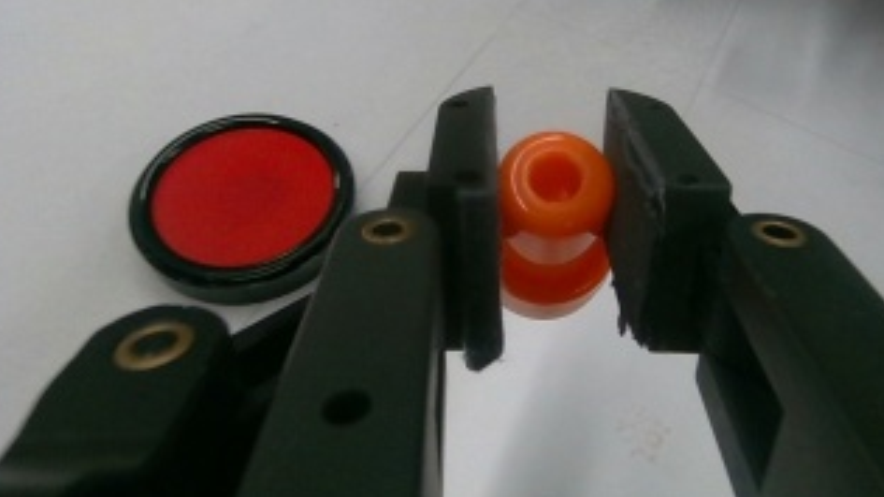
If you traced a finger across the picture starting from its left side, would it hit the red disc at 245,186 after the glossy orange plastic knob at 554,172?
no
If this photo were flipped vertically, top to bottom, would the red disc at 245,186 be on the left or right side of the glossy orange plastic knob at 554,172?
left
